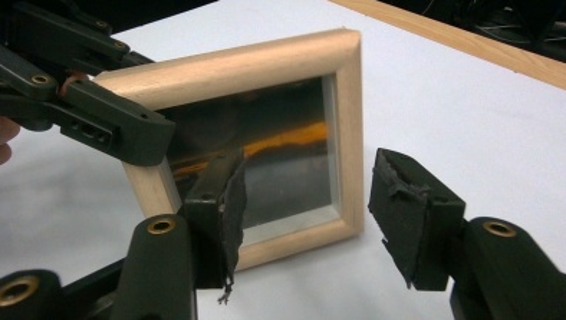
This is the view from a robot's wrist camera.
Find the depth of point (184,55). Around 15.0 inches.
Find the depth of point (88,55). Around 6.1 inches.
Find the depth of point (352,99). Around 6.1 inches.
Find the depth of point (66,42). Around 5.8 inches.
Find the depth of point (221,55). Around 5.4 inches.
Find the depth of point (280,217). Around 7.2 inches.
